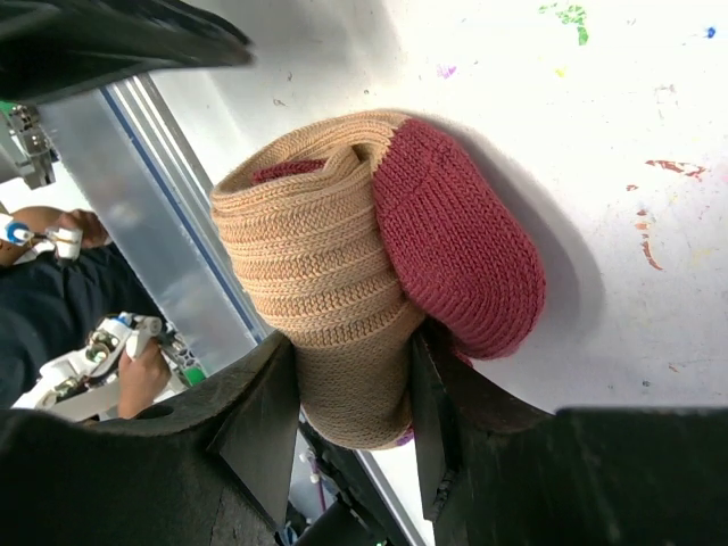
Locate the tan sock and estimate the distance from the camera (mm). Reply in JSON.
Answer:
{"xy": [324, 267], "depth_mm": 108}

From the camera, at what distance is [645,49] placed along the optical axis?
0.071 metres

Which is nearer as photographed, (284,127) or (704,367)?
(704,367)

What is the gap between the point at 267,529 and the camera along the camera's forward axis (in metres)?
0.091

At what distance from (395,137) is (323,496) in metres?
0.423

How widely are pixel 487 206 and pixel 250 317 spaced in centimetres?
26.8

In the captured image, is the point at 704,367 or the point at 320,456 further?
the point at 320,456

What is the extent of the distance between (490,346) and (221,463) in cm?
6.9

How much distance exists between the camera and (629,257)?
93 millimetres

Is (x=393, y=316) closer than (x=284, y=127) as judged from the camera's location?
Yes

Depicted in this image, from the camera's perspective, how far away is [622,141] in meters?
0.081

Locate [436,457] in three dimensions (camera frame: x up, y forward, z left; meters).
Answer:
(-0.031, 0.074, -0.010)

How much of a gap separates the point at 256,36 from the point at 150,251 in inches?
15.60

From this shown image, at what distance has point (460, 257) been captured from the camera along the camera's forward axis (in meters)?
0.101

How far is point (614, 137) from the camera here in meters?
0.082

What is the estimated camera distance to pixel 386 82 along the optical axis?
0.381 feet

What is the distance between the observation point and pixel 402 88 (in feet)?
0.371

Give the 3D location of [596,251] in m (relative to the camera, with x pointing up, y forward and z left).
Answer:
(0.004, 0.097, -0.049)
